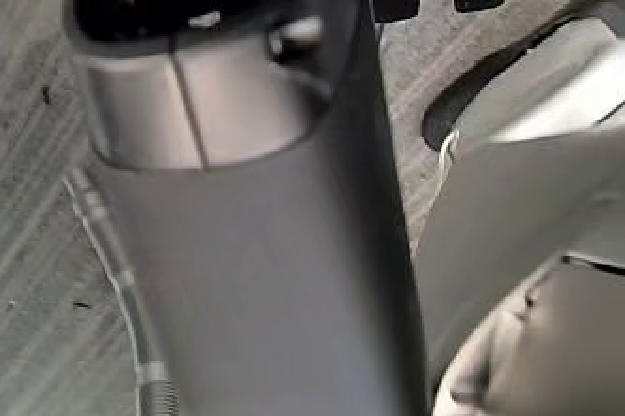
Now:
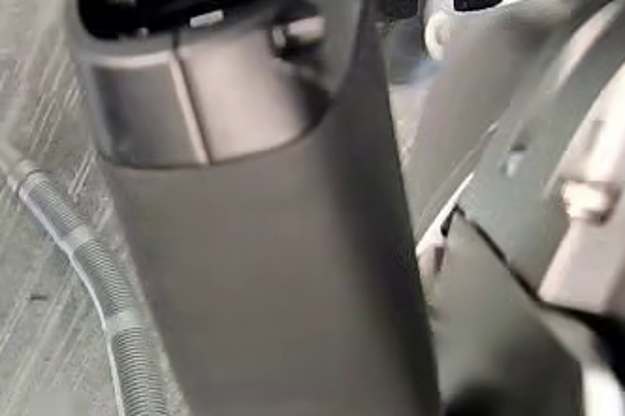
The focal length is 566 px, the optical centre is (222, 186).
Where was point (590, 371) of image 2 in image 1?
out of view
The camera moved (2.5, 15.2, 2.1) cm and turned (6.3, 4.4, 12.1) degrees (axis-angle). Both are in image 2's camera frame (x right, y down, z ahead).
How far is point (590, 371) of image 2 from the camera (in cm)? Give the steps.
Same point in image 1: out of view, so can't triangulate
Estimated depth ~ 6.1 cm
